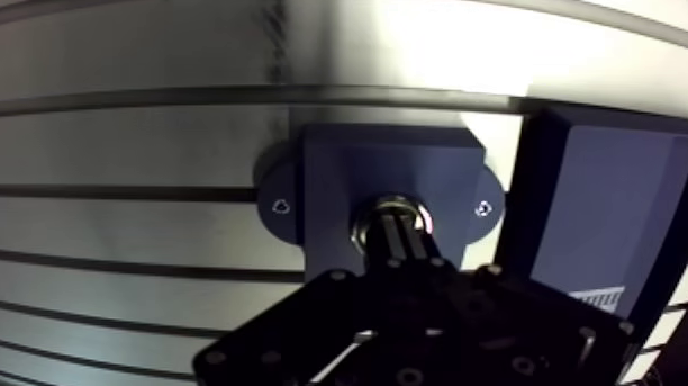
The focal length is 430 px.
The spot at [351, 182] lies at roughly 18 cm from the camera.
The depth of the spot at [115, 203] is 20 cm.
Relative to the camera, the spot at [48, 323] sits at a depth of 25 cm.
Comparing how far the spot at [334, 55] and the spot at [676, 287] are from the camera, the nearer is the spot at [334, 55].
